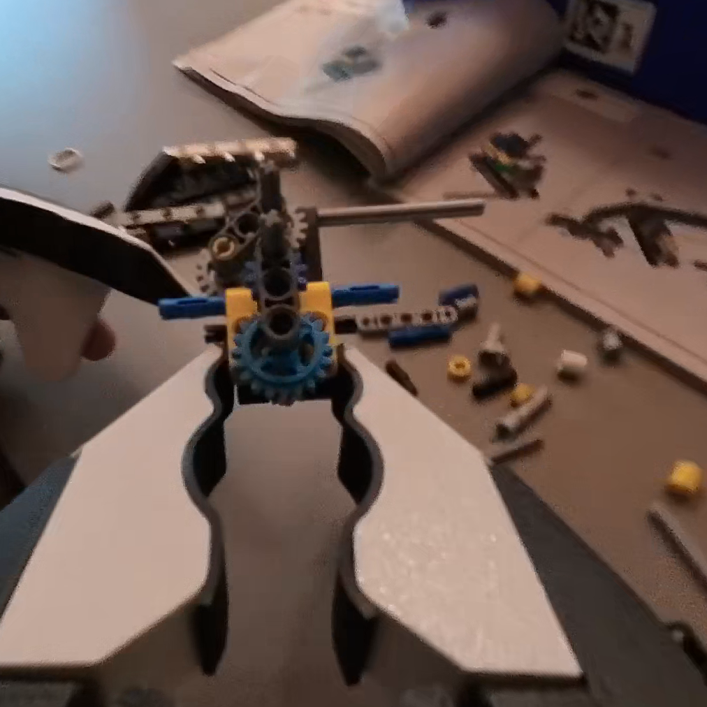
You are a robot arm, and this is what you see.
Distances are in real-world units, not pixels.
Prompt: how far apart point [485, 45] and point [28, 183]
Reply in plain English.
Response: The vector from point [485, 45] to point [28, 183] has a length of 24.7 cm.

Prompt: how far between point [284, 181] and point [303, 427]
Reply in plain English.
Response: A straight line from point [284, 181] to point [303, 427] would be 14.1 cm long.

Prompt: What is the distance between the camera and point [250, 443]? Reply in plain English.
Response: Point [250, 443] has a depth from the camera of 20.2 cm.

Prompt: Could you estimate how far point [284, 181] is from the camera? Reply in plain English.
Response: From the viewpoint of this photo, point [284, 181] is 28.8 cm away.

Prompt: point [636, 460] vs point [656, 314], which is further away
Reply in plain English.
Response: Comparing how far point [636, 460] and point [656, 314] are from the camera, the farther is point [656, 314].

